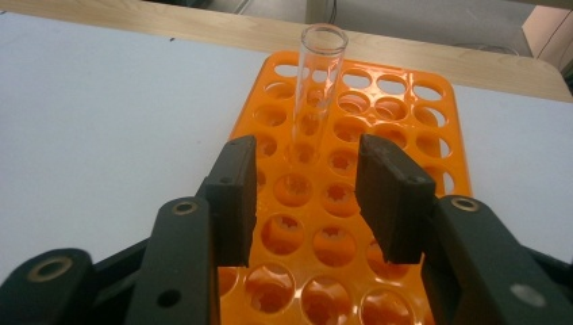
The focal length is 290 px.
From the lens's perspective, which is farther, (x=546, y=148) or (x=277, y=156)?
(x=546, y=148)

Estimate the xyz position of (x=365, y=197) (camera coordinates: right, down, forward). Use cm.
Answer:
(2.5, 1.1, 9.4)

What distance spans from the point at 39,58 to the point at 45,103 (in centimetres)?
6.9

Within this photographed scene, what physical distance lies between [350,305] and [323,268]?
1.6cm

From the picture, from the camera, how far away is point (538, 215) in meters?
0.190

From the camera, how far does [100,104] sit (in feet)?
0.786

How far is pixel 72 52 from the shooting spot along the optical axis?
0.922 feet

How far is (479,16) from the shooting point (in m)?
1.719

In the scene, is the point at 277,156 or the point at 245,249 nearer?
the point at 245,249

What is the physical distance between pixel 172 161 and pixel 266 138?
0.279 ft

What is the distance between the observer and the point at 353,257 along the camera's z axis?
120mm

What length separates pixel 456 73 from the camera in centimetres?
30.8

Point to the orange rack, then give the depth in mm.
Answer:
(411, 144), 157 mm

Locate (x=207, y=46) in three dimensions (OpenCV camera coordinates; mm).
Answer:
(-78, -115, 291)

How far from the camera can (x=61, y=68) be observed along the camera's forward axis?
0.872 ft

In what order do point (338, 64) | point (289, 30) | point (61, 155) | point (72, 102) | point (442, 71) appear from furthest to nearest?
1. point (289, 30)
2. point (442, 71)
3. point (72, 102)
4. point (61, 155)
5. point (338, 64)

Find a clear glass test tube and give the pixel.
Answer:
[318,81]

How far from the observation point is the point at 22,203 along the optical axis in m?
0.185

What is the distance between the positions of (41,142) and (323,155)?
0.687 feet
